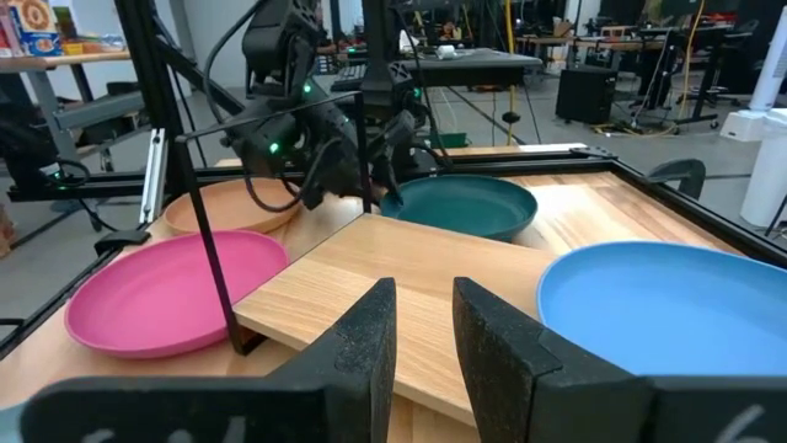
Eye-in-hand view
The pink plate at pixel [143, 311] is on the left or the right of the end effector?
Left, no doubt.
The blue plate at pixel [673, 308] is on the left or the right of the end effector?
Right, no doubt.
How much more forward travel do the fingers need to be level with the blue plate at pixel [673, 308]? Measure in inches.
Looks like 6.5 in.
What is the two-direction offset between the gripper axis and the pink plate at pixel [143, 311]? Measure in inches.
It's 9.7 in to the left and 6.1 in down.
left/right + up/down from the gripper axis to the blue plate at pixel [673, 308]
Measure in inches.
The in-plane displacement from the gripper axis to the blue plate at pixel [673, 308] amounts to 8.1 in to the right and 4.4 in down.
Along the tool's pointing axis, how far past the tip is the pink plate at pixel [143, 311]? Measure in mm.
Approximately 228 mm.
